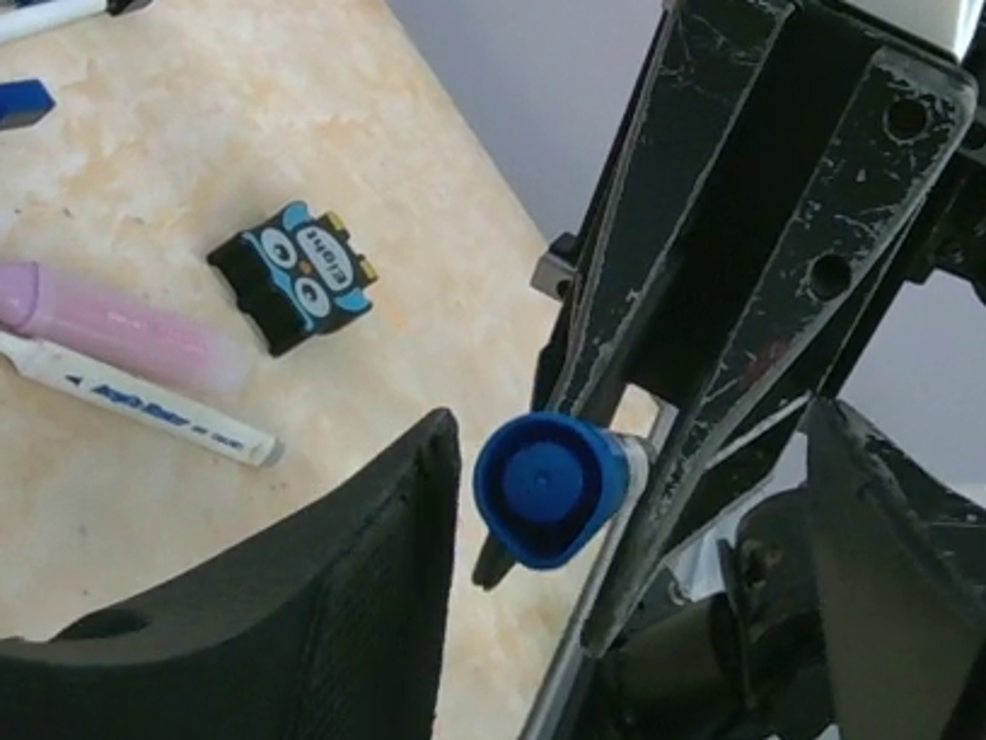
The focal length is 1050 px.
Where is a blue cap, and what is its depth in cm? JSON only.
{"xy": [557, 465], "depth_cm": 11.5}
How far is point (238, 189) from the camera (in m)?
0.438
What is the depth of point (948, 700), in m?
0.073
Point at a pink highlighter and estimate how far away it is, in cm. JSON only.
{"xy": [44, 301], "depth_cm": 31.1}
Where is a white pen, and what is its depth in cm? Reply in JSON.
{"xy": [49, 363], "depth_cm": 30.7}
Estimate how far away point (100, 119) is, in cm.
38.9
